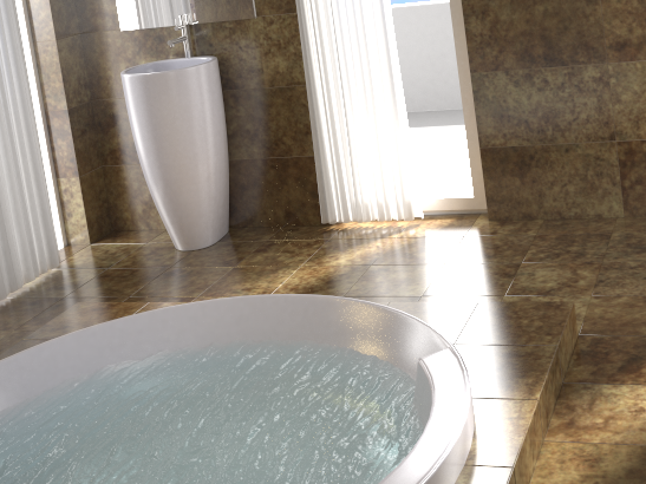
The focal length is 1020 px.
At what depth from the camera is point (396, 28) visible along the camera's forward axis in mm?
7397

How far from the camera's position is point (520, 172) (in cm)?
472

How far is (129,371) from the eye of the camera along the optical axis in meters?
3.74

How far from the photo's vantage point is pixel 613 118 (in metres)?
4.47

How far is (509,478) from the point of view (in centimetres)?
266

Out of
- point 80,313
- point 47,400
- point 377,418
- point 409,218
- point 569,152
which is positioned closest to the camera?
point 377,418

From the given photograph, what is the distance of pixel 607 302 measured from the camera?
3.79 m

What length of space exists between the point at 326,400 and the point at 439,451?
2.29 ft

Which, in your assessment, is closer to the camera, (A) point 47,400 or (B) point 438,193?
(A) point 47,400

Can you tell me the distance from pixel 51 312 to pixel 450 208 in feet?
6.08

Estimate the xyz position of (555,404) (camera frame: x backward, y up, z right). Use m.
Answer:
(-3.19, -0.48, 0.70)

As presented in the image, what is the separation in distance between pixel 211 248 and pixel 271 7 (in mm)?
1199

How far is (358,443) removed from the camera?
9.95 ft

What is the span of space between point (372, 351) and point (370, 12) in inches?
72.1

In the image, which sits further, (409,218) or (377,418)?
(409,218)

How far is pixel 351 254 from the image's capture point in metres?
4.74

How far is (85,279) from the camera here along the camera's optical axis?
16.5 ft

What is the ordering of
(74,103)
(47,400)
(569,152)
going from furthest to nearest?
(74,103)
(569,152)
(47,400)

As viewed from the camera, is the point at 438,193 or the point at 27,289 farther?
the point at 438,193

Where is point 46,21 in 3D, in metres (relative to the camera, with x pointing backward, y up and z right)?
(-5.18, 1.10, -1.39)

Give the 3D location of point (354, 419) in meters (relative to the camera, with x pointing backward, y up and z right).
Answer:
(-3.16, -0.50, 0.10)

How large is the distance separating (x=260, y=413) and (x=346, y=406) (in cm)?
26

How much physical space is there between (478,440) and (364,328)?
0.83 meters
